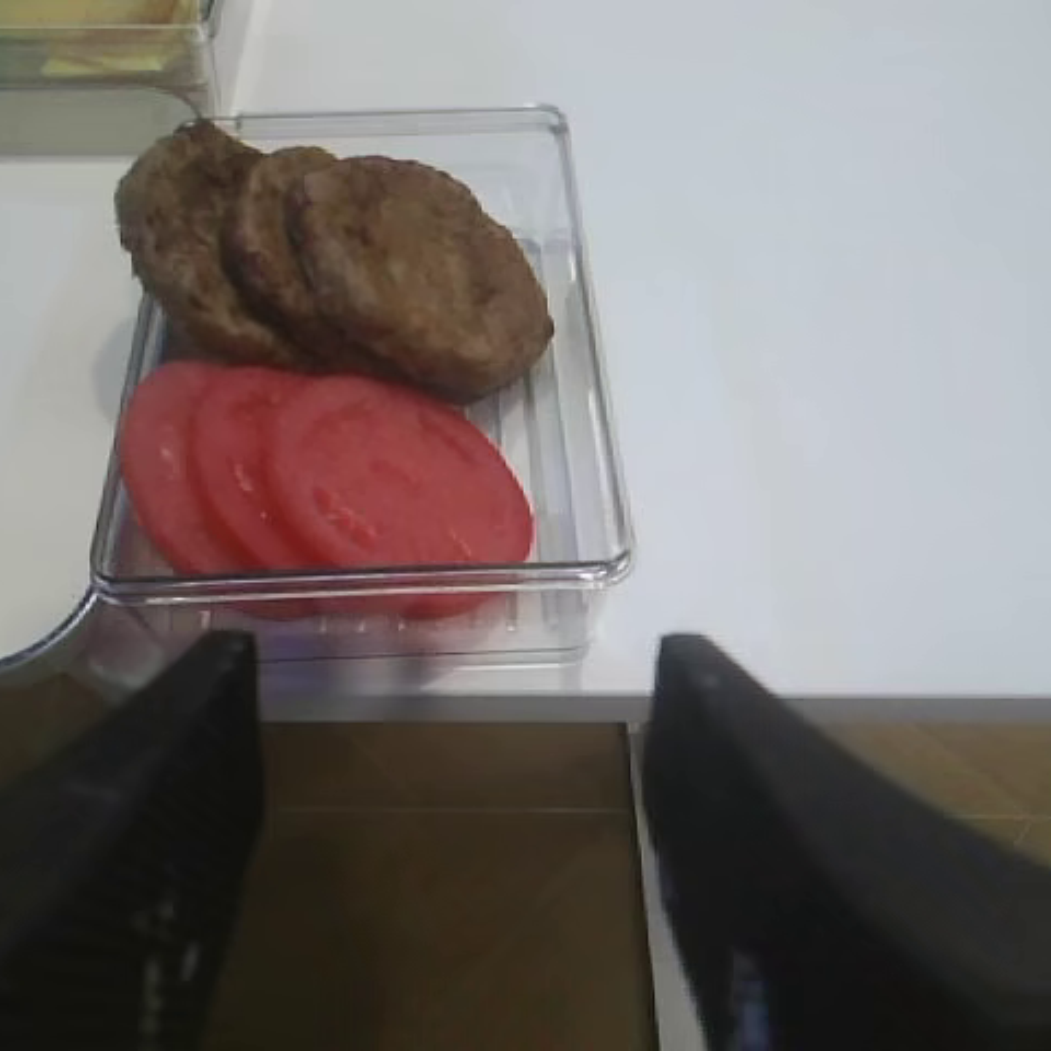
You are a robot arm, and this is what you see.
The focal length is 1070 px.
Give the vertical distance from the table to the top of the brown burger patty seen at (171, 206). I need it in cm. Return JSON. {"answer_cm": 6.6}
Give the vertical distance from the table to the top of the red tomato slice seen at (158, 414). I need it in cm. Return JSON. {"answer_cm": 5.2}
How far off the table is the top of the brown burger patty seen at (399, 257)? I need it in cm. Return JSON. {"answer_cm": 6.0}
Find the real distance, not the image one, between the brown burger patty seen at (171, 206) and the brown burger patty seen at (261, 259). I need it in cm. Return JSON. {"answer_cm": 3.2}
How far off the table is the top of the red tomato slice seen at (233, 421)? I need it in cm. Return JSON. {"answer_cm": 4.9}
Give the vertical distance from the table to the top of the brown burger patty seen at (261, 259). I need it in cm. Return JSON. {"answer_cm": 5.7}
